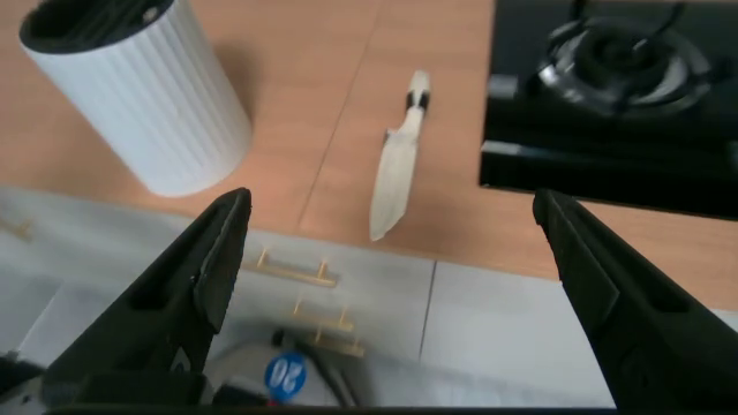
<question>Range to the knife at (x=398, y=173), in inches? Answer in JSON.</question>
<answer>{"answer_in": 16}</answer>
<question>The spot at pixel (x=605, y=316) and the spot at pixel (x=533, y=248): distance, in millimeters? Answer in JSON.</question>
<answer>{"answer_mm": 295}</answer>
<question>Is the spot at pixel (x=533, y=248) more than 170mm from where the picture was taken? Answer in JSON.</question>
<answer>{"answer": true}</answer>
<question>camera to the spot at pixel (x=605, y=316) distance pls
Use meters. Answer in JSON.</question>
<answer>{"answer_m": 0.09}</answer>
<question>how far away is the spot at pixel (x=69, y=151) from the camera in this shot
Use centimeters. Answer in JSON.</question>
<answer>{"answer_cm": 48}</answer>
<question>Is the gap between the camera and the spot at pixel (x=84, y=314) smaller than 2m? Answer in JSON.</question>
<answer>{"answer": true}</answer>
